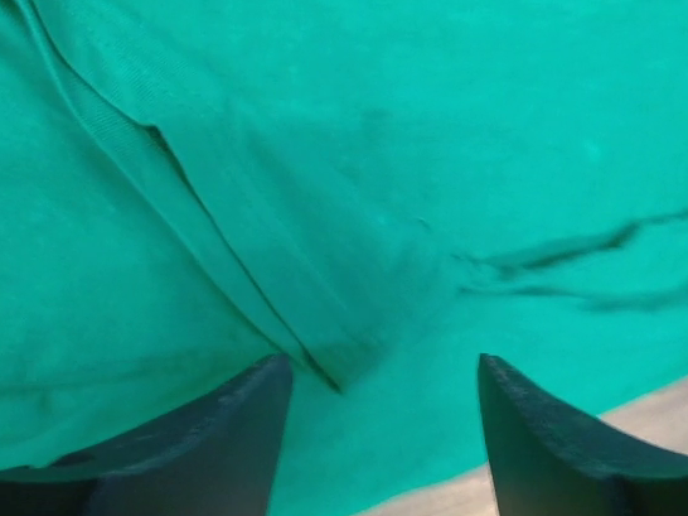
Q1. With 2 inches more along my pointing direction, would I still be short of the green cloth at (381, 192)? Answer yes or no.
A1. Yes.

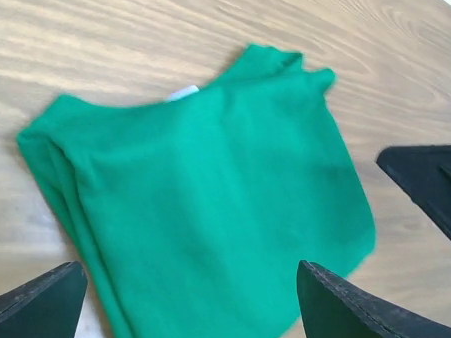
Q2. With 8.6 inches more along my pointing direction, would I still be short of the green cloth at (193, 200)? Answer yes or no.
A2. No.

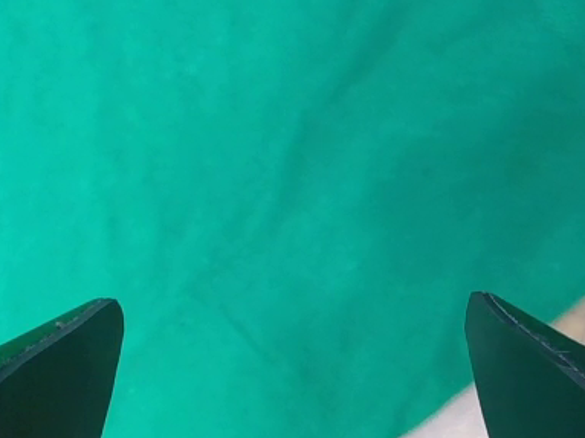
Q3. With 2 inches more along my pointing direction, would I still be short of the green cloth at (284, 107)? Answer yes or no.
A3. Yes.

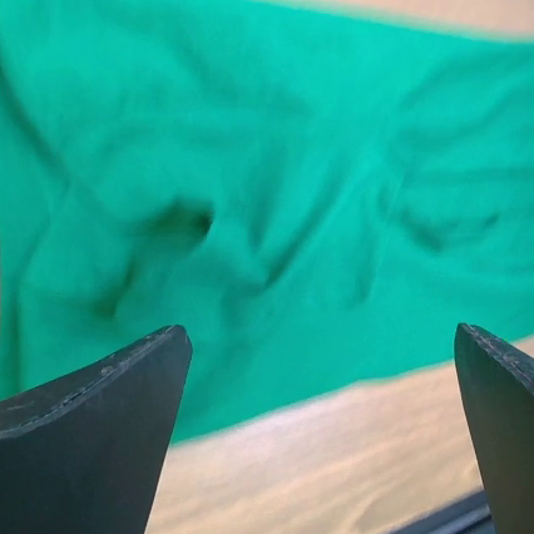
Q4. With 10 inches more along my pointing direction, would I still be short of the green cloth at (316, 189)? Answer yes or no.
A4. No.

